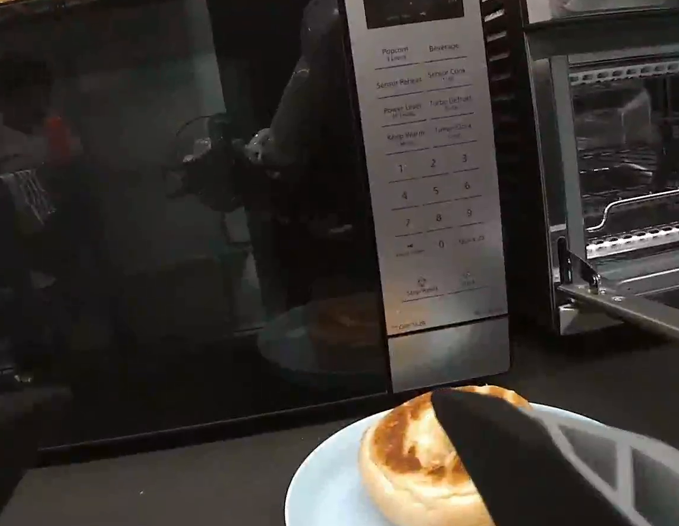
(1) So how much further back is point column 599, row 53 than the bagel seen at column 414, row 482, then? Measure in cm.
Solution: Roughly 13.2 centimetres.
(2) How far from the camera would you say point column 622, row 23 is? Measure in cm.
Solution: Roughly 39.4 centimetres.
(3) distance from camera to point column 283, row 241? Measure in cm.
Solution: Roughly 36.5 centimetres.
